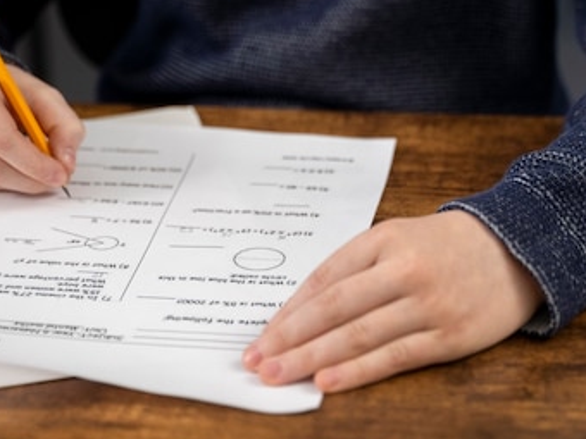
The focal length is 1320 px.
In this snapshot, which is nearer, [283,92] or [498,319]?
[498,319]

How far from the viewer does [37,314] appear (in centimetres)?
75

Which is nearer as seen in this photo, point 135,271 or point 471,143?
point 135,271

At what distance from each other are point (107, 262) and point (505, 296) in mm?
246

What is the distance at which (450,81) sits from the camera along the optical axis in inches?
47.2

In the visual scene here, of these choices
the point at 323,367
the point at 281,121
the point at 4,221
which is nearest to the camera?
the point at 323,367

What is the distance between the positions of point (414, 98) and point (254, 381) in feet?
1.83

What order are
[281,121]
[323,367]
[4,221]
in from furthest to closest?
[281,121], [4,221], [323,367]

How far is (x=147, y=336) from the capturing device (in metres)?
0.72

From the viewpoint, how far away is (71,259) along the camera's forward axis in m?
0.81

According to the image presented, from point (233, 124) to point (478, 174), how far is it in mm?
204

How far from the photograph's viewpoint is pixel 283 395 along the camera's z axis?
0.68 meters

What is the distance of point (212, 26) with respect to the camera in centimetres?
120

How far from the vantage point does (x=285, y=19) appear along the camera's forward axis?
1.18m

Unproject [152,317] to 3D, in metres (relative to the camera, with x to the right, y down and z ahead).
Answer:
(-0.08, 0.06, 0.74)

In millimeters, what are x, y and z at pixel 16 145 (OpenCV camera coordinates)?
(-184, -49, 870)

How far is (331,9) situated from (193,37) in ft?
0.48

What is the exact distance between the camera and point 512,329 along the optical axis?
72 centimetres

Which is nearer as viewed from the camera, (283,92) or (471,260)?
(471,260)

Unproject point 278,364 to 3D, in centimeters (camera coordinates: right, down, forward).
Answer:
(-1, 7, 68)

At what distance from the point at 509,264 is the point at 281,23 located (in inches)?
20.0

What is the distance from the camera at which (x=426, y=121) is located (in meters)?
1.02

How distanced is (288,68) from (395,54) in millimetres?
98
